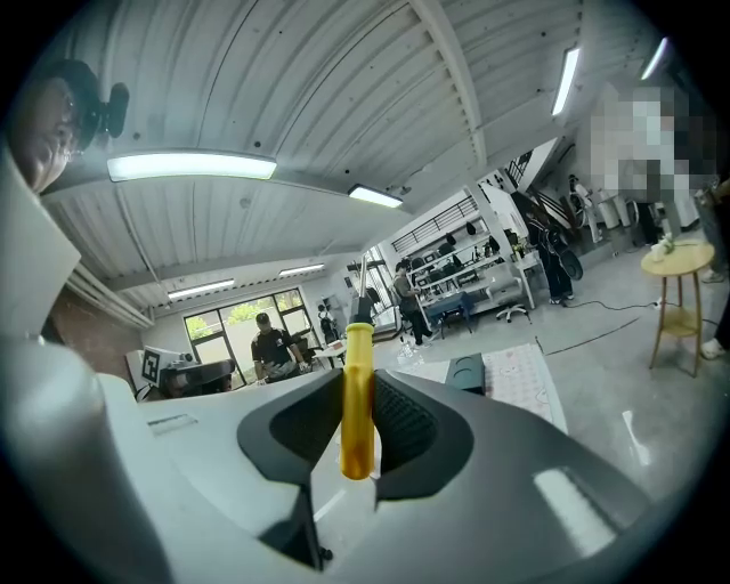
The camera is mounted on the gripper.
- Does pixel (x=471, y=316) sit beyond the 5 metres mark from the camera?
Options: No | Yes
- No
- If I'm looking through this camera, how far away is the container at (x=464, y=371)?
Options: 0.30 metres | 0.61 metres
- 0.61 metres
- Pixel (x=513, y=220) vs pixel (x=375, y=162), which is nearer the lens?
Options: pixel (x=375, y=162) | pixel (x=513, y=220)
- pixel (x=375, y=162)
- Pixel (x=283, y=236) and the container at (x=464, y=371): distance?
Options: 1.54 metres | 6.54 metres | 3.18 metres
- 3.18 metres
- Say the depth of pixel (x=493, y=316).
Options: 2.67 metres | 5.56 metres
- 2.67 metres
